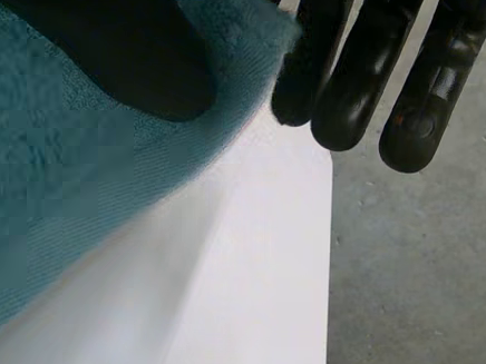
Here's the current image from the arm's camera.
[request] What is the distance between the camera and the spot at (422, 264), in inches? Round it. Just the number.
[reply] 28
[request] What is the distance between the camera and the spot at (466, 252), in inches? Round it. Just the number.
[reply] 27
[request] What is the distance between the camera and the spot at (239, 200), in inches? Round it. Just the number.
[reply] 13
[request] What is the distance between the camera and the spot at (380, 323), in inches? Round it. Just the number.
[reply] 31
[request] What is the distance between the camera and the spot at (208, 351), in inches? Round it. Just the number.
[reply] 9
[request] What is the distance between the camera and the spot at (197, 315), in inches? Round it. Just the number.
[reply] 10
